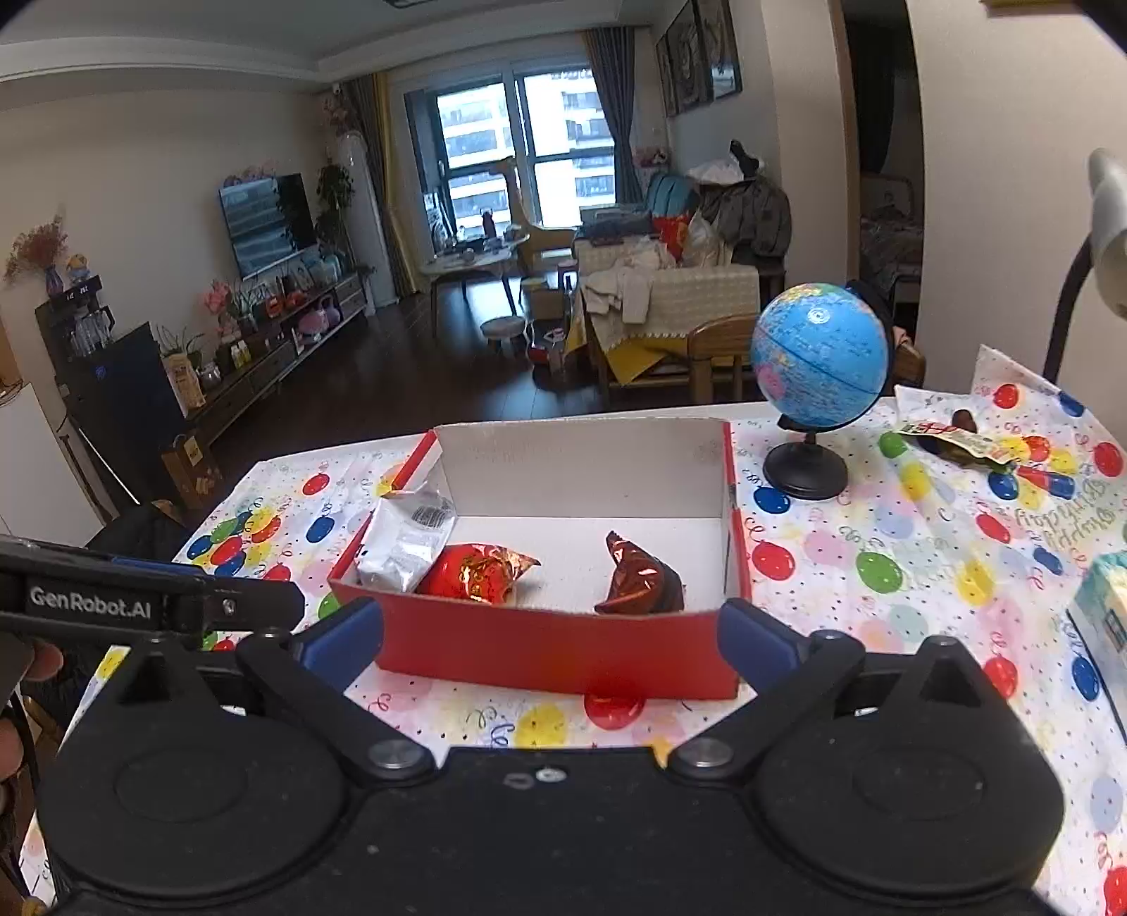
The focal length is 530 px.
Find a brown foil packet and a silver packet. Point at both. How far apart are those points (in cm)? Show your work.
Brown foil packet: pixel (642, 578), depth: about 35.3 cm
Silver packet: pixel (406, 543), depth: about 39.0 cm
Gap across the image: about 17.4 cm
Depth gap = 39.0 - 35.3 = 3.7 cm
Straight-line distance = sqrt(gap across the image^2 + depth gap^2) = sqrt(17.4^2 + 3.7^2) = 17.8 cm
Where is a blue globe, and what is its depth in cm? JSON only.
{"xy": [818, 360], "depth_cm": 39.6}
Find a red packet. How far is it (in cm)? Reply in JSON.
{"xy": [476, 575], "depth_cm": 38.7}
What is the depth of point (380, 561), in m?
0.359
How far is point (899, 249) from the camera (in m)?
2.646
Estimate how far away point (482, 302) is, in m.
3.957
